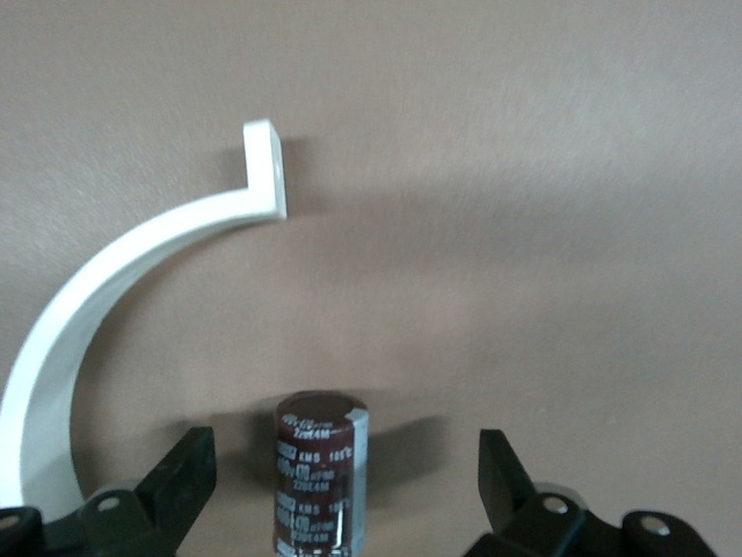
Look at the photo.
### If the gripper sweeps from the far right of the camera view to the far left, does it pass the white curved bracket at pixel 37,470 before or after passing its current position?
after

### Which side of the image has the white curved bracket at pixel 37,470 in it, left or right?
left

